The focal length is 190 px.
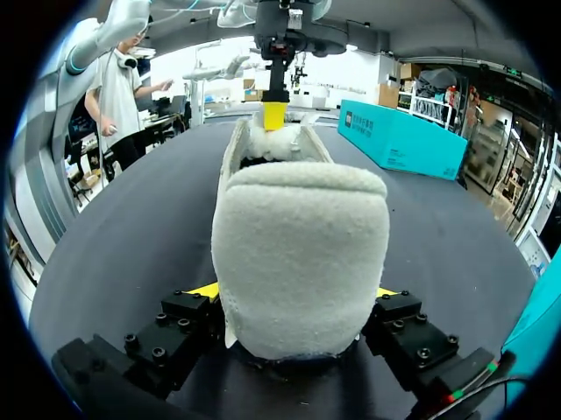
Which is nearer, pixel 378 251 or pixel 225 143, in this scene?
pixel 378 251

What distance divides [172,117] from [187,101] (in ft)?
1.499

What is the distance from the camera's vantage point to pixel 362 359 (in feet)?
0.303

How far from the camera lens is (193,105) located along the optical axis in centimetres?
158.7

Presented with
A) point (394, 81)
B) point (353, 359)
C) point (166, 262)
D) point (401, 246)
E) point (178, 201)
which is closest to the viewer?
point (353, 359)

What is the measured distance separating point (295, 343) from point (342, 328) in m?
0.019

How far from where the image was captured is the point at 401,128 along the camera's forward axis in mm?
312

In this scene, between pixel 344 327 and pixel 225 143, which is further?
pixel 225 143

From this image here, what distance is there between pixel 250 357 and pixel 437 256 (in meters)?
0.223

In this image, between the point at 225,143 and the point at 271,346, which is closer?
the point at 271,346

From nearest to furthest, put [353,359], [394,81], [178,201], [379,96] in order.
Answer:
1. [353,359]
2. [178,201]
3. [379,96]
4. [394,81]

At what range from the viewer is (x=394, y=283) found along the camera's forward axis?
145 mm

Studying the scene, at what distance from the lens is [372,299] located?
0.213 feet

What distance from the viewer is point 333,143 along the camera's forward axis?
0.504m

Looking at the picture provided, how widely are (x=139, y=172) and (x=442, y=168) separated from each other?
77.5 cm

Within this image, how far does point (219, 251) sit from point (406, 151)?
43.4 centimetres

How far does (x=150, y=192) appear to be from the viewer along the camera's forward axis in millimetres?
245

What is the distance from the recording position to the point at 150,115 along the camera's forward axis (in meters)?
3.123

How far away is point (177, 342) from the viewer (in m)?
0.046

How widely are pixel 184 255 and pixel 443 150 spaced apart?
22.62 inches

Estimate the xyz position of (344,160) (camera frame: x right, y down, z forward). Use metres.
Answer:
(0.114, -0.122, 0.386)

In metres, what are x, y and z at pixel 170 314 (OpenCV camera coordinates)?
(-0.056, 0.045, 0.061)

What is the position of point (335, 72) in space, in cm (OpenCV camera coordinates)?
(94.1, -317.4, 308.4)
